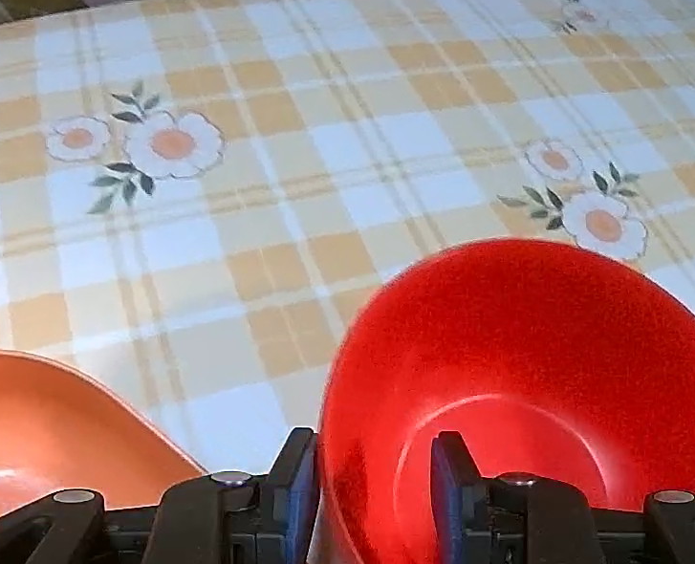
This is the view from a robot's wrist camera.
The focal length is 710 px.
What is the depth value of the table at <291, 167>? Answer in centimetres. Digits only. 25.8
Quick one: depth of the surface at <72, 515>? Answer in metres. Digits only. 0.086
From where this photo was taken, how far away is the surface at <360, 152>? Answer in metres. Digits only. 0.269
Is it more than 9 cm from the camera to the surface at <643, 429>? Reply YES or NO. YES
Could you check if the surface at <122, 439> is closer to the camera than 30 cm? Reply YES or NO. YES
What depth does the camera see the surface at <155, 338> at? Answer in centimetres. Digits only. 20.9
